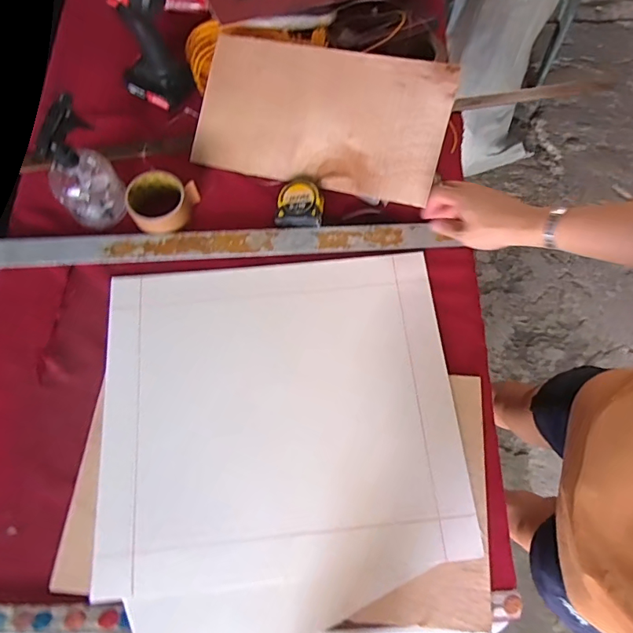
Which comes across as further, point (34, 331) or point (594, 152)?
point (594, 152)

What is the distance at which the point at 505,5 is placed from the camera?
119.1cm

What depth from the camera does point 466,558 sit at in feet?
1.750

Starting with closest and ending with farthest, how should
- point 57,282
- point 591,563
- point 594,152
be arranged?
point 591,563, point 57,282, point 594,152

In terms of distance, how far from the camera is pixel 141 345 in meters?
0.634

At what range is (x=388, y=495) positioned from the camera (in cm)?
57.0

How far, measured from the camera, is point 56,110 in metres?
0.540

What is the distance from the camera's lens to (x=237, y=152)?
701mm

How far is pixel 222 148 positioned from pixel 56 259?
0.296m

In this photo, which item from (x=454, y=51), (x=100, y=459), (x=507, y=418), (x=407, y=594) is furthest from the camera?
(x=454, y=51)

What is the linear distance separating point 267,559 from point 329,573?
7.5cm

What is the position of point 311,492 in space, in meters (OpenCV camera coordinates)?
(-0.006, 0.224, 0.574)

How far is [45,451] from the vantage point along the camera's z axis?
57.8 cm

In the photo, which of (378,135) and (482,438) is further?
(378,135)

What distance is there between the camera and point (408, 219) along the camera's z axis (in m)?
0.679

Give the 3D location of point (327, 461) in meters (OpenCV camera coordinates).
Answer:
(0.015, 0.192, 0.598)

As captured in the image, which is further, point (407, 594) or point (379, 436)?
point (379, 436)

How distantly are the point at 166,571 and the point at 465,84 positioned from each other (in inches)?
56.81

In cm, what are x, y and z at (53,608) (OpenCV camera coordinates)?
(-29.9, 33.2, 51.5)

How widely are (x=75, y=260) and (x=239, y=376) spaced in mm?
294

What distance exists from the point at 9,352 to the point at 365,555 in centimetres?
54.1

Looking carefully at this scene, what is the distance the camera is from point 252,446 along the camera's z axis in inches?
23.66

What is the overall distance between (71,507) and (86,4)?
87.2 centimetres
